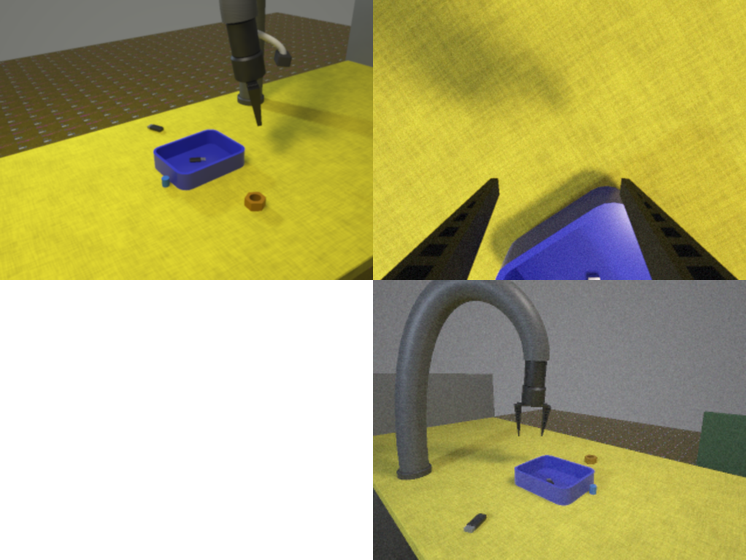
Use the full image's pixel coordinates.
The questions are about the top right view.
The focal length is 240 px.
[INFO] the tray at (566,269) or the surface at (689,10) nearer camera: surface at (689,10)
[INFO] the surface at (439,203) depth from viewpoint (inches): 10.1
[INFO] the surface at (588,135) observed depth (inches): 9.3
